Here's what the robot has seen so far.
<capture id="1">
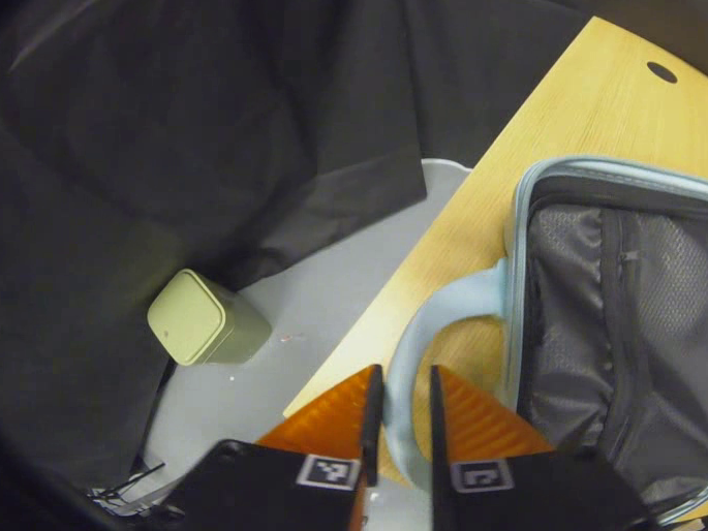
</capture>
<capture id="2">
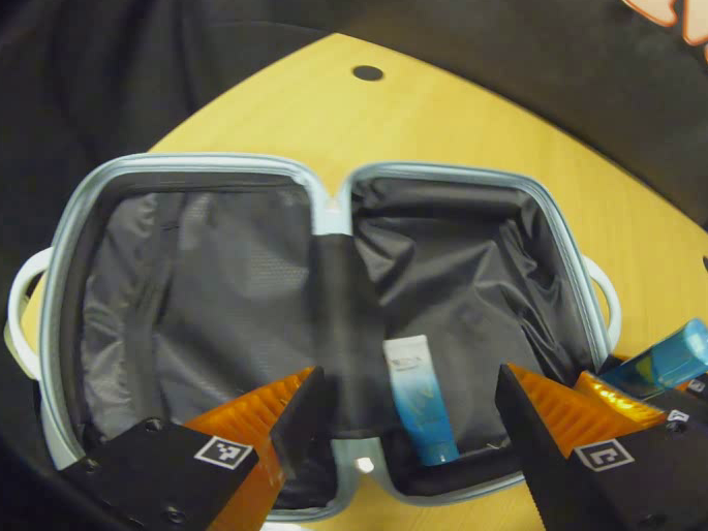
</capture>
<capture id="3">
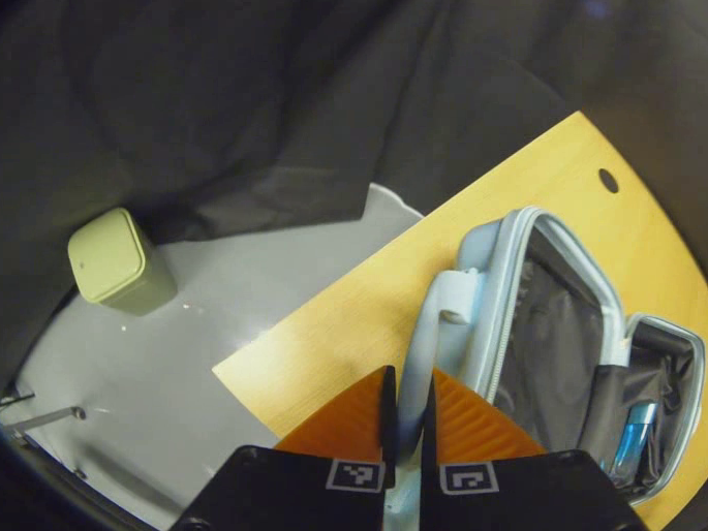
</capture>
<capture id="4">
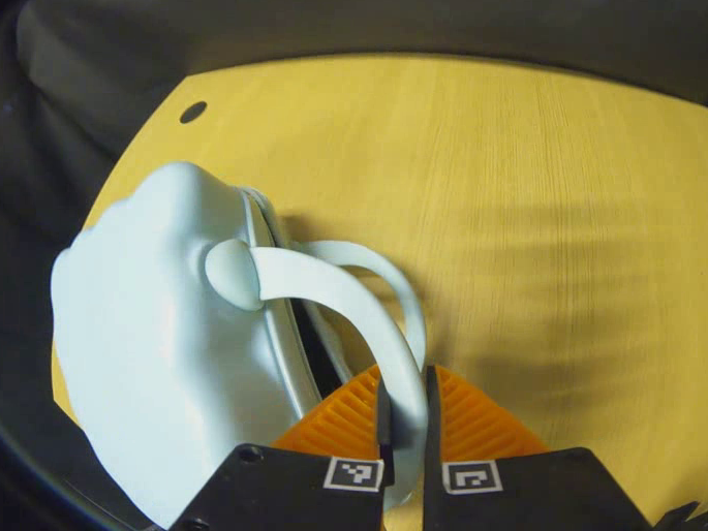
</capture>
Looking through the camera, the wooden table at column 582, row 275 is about 23.8 cm away.
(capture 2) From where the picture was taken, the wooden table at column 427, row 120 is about 42.0 cm away.
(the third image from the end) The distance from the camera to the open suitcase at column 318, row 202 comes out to 24.8 cm.
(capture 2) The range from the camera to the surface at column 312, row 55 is 45.9 cm.
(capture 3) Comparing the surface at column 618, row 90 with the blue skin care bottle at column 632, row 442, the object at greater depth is the surface at column 618, row 90.
